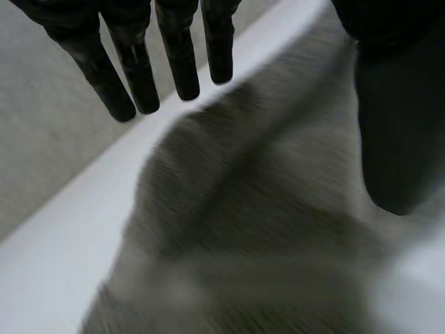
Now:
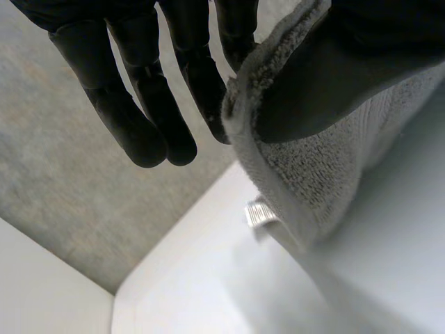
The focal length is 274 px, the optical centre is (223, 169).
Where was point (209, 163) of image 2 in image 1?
[83, 145]
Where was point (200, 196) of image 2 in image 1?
[71, 180]
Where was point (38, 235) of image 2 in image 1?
out of view
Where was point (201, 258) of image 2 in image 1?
[43, 249]
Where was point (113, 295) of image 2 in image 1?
out of view
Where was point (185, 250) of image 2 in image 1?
[34, 240]
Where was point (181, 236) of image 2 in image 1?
[38, 223]
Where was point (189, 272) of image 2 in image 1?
[27, 265]
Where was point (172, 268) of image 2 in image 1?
[15, 260]
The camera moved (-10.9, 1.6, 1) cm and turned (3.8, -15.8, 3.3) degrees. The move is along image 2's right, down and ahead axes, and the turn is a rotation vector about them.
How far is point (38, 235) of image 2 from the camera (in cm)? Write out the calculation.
In image 1: out of view, so can't triangulate
Depth ≈ 58.9 cm
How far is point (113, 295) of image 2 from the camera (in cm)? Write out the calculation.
In image 1: out of view, so can't triangulate
Depth ≈ 64.5 cm
